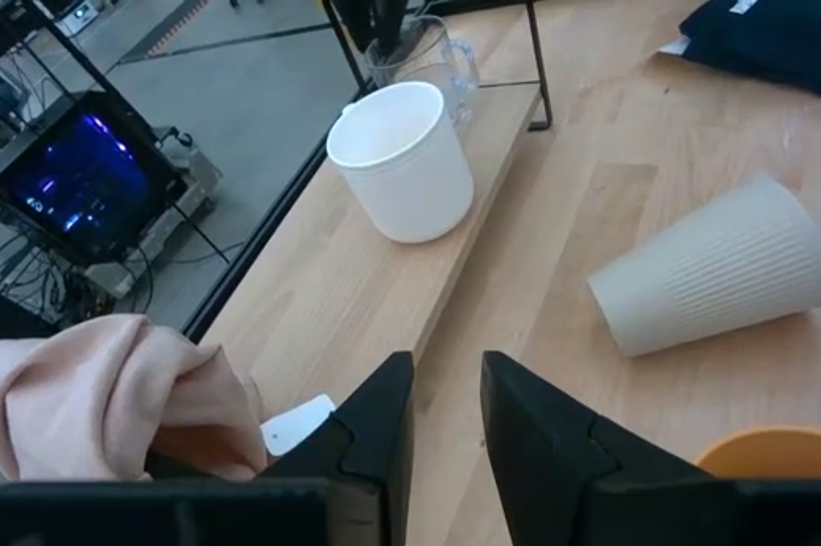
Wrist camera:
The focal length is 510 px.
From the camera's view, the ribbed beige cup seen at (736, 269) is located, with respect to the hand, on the right.
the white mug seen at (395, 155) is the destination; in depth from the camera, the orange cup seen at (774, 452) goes farther
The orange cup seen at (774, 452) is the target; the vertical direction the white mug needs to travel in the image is down.
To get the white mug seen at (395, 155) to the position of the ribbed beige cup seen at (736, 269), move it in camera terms 7 in to the right, 3 in down and 2 in back.
